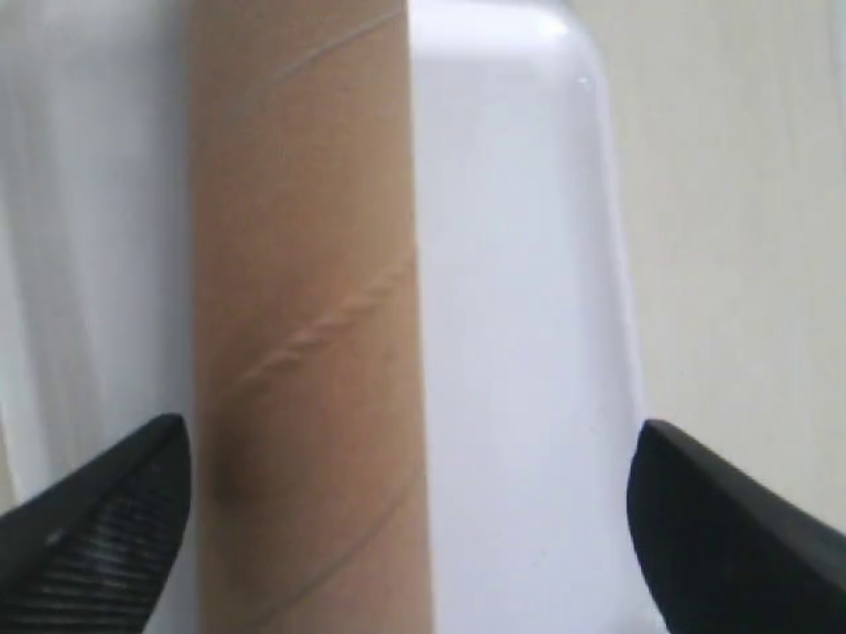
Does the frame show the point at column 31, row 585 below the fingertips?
Yep

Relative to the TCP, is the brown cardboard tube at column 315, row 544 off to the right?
Nope

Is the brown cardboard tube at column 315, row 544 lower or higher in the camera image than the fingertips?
Lower

